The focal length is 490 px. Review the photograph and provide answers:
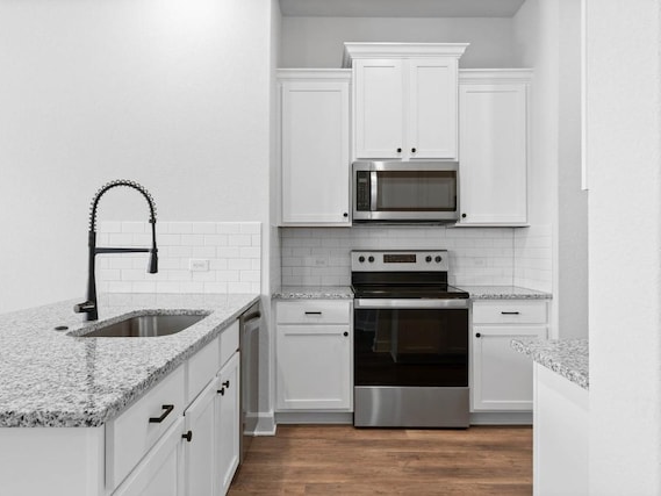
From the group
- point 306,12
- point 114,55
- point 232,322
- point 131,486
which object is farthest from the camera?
point 306,12

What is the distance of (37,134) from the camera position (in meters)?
3.04

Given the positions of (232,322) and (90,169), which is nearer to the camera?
(232,322)

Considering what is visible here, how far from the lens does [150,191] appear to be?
303cm

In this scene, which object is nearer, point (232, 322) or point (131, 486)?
point (131, 486)

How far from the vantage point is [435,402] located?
3172 mm

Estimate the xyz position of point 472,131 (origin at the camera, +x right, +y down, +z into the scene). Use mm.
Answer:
(1003, -822, 3464)

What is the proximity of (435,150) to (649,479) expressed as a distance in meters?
2.81

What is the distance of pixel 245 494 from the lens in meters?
2.33

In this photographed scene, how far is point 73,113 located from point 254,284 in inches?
61.0

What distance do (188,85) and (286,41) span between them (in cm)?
111

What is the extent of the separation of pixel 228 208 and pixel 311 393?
1.31 metres

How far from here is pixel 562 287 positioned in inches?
123

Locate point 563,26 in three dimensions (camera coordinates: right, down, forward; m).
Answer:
(1.49, -1.41, 3.12)

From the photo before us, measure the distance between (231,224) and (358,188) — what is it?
911 mm

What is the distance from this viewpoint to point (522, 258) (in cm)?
364

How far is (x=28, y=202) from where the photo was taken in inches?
120

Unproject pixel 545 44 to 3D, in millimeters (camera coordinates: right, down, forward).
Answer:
(1430, -1352, 3260)

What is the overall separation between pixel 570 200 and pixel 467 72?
114 cm

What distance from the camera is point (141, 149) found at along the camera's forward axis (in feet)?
9.93

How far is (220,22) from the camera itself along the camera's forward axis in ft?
9.89

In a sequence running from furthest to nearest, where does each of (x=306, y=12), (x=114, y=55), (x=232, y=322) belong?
(x=306, y=12)
(x=114, y=55)
(x=232, y=322)
